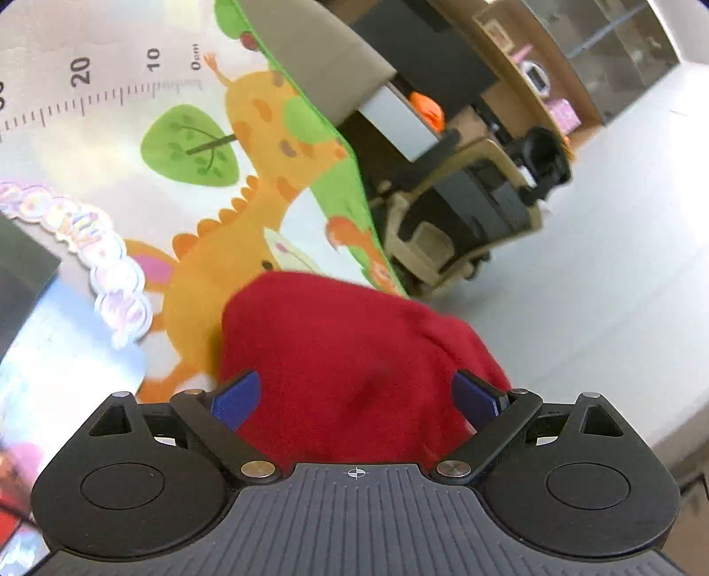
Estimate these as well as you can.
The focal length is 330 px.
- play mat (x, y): (133, 200)
